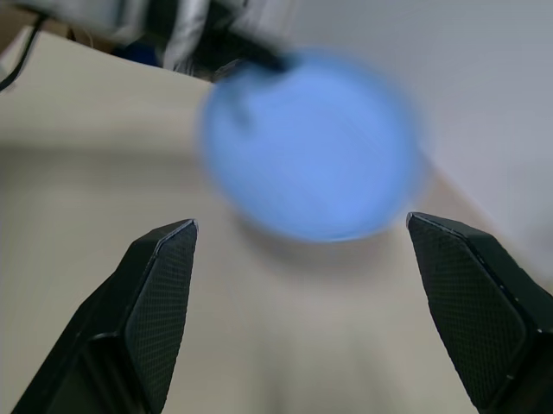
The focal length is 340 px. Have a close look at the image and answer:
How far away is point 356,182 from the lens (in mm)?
286

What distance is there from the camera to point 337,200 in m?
0.277

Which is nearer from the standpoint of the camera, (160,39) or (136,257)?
(136,257)

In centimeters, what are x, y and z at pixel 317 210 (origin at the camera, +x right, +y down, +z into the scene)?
(3.6, 0.3, 27.1)

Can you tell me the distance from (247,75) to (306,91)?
56 mm

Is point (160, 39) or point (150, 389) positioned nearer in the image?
point (150, 389)

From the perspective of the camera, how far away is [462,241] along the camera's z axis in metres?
0.075

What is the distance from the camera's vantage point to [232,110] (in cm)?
29.9

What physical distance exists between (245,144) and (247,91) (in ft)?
0.167

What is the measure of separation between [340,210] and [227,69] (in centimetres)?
14.9

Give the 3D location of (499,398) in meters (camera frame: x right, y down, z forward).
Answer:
(0.043, 0.036, 0.063)

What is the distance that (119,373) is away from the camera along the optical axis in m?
0.059

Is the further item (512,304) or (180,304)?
(180,304)

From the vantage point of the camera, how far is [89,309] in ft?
0.199

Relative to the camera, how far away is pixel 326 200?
27.6 cm

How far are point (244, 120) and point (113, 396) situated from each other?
26.1 centimetres

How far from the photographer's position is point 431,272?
9.0cm

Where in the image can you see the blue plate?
(311, 146)
